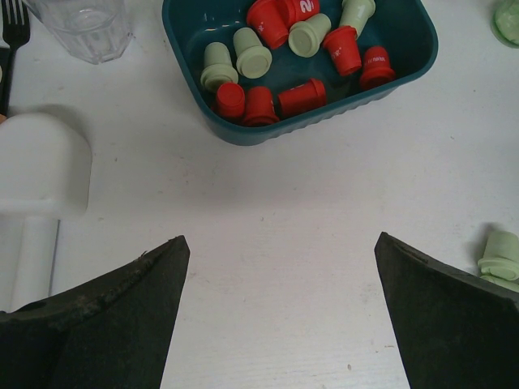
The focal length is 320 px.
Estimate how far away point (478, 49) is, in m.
0.389
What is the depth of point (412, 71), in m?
0.319
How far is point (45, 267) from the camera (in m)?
0.266
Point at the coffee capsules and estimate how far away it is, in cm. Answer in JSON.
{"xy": [302, 96], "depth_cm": 30.7}
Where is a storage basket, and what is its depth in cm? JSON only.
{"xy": [323, 115], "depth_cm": 28.1}
